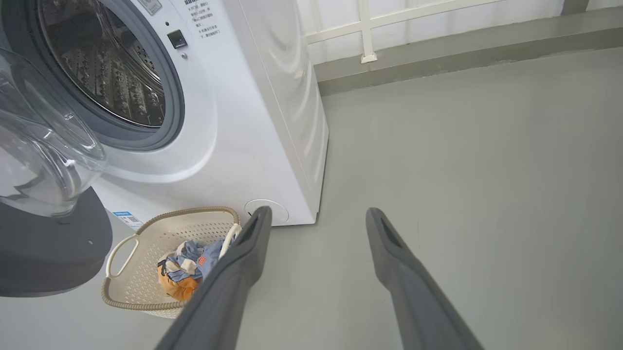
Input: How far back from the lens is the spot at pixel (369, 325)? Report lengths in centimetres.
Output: 40.3 centimetres
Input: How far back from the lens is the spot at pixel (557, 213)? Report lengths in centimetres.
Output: 45.0 centimetres
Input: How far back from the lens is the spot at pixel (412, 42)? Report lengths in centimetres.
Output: 109.3 centimetres
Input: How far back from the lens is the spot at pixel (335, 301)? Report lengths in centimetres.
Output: 44.7 centimetres
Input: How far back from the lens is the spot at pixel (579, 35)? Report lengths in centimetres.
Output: 81.0 centimetres
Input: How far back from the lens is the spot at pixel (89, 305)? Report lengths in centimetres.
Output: 58.8 centimetres
